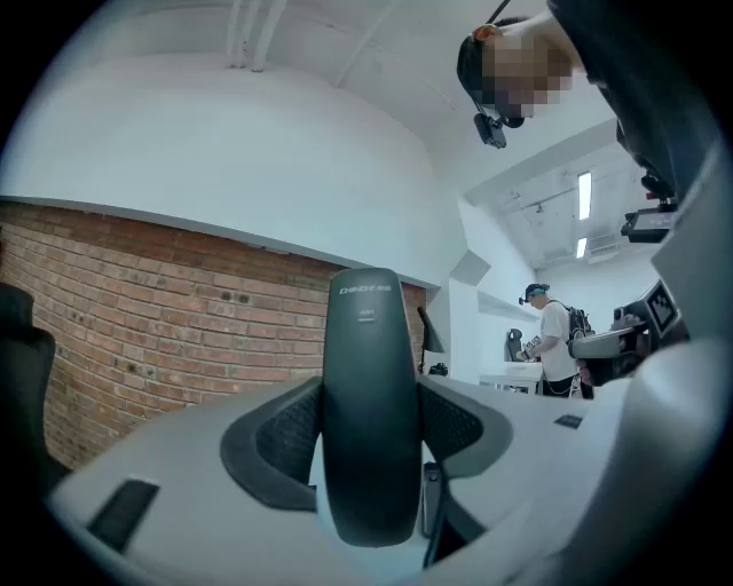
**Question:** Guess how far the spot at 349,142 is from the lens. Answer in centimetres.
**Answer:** Approximately 85.8cm.

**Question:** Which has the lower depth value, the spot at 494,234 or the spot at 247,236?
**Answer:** The spot at 247,236 is nearer.

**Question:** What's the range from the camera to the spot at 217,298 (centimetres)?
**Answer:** Depth: 55.2cm.

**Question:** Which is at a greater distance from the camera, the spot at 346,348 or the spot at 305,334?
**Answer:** The farther one is the spot at 305,334.

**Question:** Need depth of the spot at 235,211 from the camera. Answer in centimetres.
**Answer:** The depth is 50.5cm.

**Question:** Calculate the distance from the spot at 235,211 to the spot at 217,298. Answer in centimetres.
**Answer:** roughly 33.9cm

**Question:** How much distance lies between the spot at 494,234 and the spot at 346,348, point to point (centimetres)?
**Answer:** Roughly 288.8cm in a straight line.

